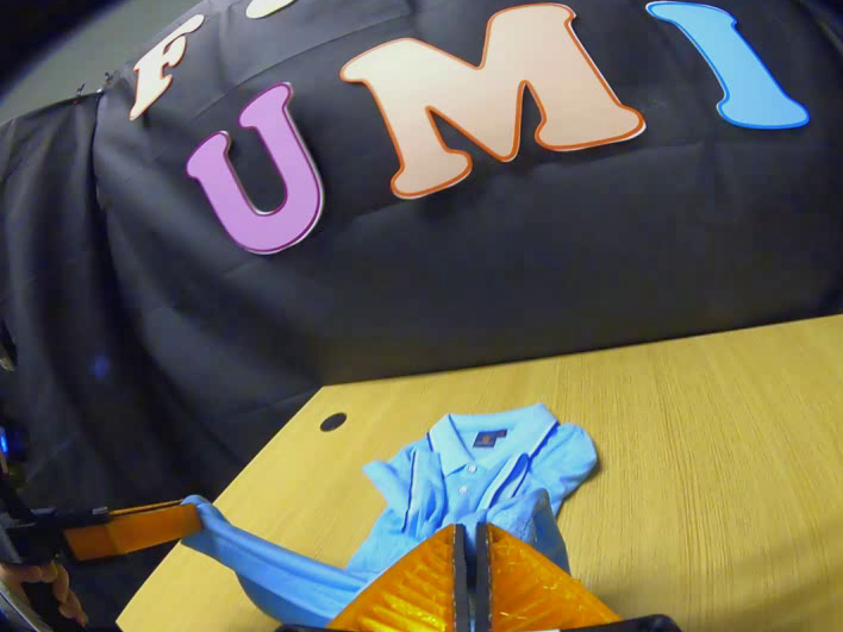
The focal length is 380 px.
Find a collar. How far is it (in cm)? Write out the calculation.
Position in the image: (532, 419)
Endpoints: (432, 447), (553, 416)
Size in the image = √((553 - 432)² + (447 - 416)²) = 125 px
True size ≈ 15.8 cm
Distance = focal length × true size / size in the image = 380 × 15.8 / 125 = 48.0 cm
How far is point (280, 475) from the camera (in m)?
0.490
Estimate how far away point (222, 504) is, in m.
0.453
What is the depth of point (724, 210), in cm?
38.3
